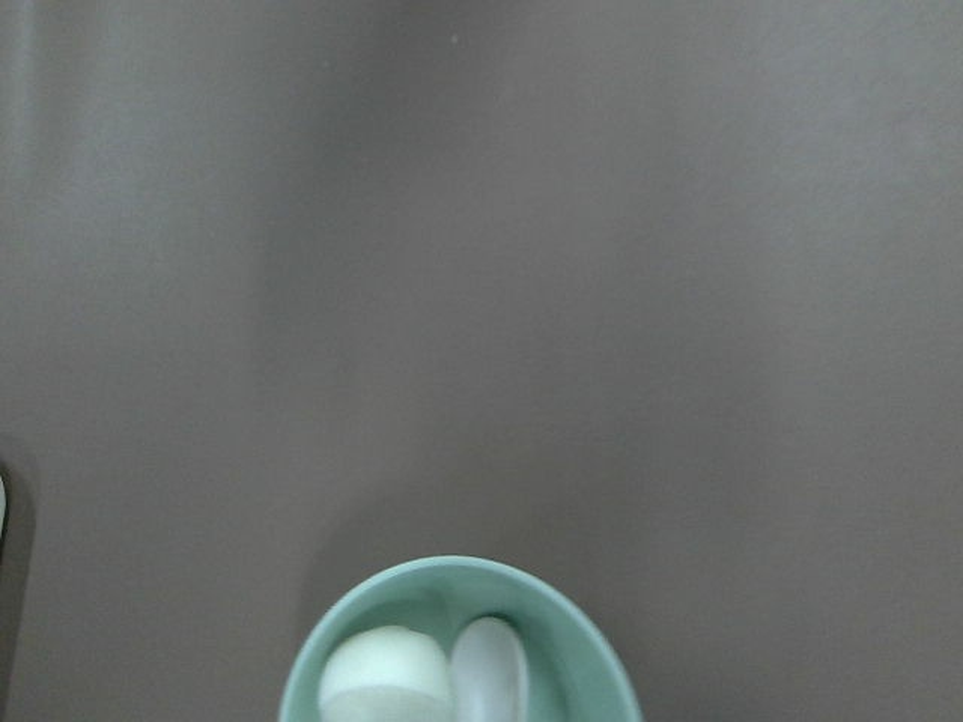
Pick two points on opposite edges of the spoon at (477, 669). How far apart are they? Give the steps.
Physical size ~ 3.2 cm
Opposite edges: (450, 669), (525, 669)
Size in pixels = 525 - 450 = 75 px
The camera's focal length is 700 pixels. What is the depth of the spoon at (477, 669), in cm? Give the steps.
Depth = focal length * physical size / size in pixels = 700 * 3.2 / 75 = 29.9 cm
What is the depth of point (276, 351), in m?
0.352
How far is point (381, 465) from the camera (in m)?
0.327
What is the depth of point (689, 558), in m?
0.289
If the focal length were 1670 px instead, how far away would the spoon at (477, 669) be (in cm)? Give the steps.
Depth = focal length * physical size / size in pixels = 1670 * 3.2 / 75 = 71.3 cm
